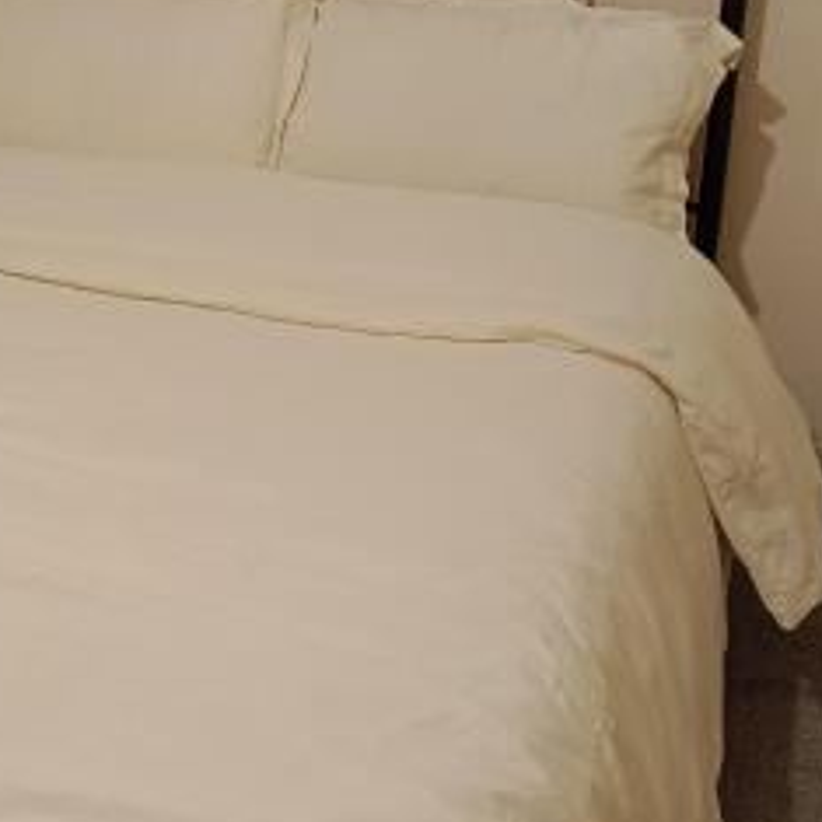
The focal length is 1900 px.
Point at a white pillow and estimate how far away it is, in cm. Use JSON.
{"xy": [508, 96], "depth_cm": 315.9}
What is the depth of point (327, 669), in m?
2.19
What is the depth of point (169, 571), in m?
2.34
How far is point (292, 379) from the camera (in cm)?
271.5
